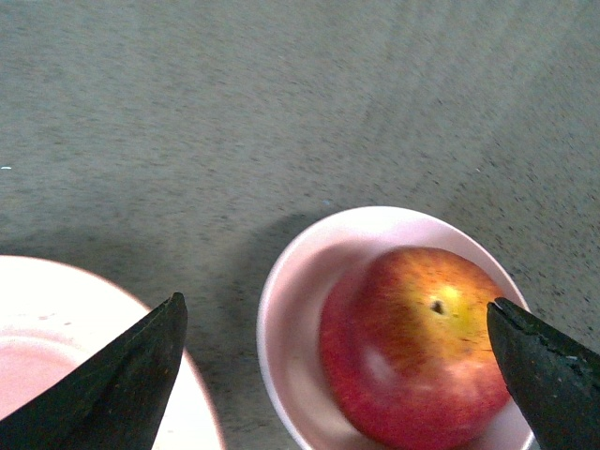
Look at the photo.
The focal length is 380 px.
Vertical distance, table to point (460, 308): 7.3 cm
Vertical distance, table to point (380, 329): 6.2 cm
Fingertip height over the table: 9.9 cm
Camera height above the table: 19.5 cm
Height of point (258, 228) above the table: 0.0 cm
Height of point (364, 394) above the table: 4.7 cm
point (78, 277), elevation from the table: 2.4 cm
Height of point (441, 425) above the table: 5.8 cm
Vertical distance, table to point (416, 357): 6.8 cm
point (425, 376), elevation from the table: 6.7 cm
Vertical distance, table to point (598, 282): 0.0 cm
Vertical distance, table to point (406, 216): 4.4 cm
